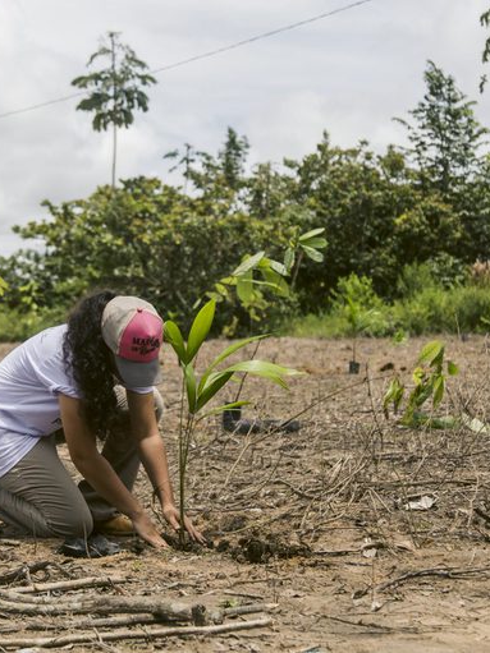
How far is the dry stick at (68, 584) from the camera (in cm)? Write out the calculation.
Opposite edges: (11, 590), (127, 578)
Actual size ≈ 32.2 cm
Size in pixels = √((127 − 11)² + (590 − 578)²) = 117 px
Focal length ≈ 1010 px
Distance from the camera = focal length × actual size / size in pixels = 1010 × 32.2 / 117 = 278.0 cm
